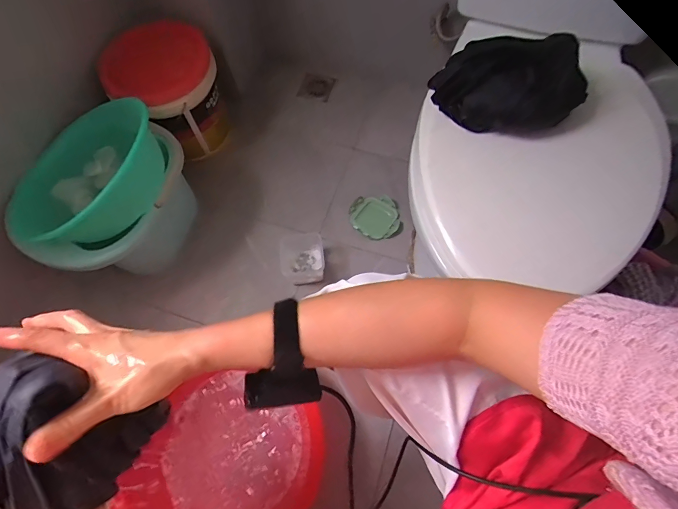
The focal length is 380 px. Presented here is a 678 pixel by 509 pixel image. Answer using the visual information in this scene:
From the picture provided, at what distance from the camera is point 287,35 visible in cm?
118.4

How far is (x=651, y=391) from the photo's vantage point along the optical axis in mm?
185

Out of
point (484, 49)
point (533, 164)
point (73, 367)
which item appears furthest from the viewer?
point (533, 164)

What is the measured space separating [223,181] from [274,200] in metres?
0.14

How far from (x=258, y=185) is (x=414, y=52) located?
0.54 meters

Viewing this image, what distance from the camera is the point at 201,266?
3.302ft

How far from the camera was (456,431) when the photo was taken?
374 mm

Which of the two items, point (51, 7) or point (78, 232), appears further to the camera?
point (51, 7)

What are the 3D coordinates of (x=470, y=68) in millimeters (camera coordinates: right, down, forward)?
(186, -262, 535)

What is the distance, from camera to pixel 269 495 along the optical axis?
2.414 ft

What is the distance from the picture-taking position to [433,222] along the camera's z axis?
1.768 feet

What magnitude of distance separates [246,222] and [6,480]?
0.80 meters

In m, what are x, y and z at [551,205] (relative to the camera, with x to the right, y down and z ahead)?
(0.425, -0.098, 0.760)

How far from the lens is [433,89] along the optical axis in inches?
22.15

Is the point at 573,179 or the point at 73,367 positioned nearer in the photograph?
the point at 73,367

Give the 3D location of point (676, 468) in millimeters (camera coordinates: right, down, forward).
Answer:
(159, 100, 178)

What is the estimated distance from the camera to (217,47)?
1039mm

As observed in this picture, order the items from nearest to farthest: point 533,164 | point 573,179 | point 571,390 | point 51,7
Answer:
point 571,390
point 573,179
point 533,164
point 51,7

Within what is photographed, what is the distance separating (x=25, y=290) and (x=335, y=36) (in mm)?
1035

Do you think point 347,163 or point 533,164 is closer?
point 533,164

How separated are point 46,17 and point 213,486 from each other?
1080 mm

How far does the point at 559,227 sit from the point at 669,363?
71.5 centimetres

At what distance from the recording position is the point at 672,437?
0.18 meters
